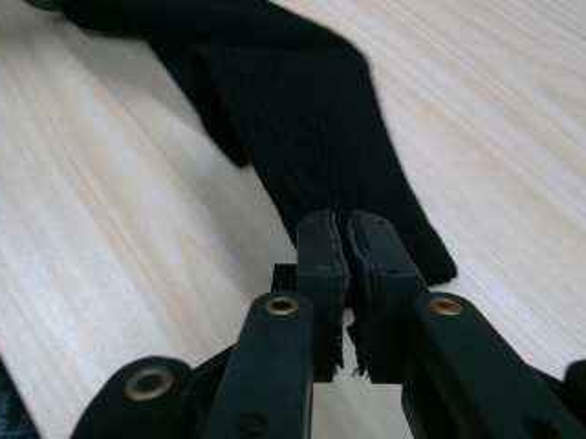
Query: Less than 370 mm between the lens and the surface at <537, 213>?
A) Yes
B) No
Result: A) Yes
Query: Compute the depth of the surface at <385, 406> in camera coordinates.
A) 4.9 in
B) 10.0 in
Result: A) 4.9 in
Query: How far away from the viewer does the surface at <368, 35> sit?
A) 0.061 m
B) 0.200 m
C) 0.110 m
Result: B) 0.200 m
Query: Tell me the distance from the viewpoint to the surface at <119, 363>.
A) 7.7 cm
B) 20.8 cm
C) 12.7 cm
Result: C) 12.7 cm
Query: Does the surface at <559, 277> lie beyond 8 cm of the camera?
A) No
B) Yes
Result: B) Yes
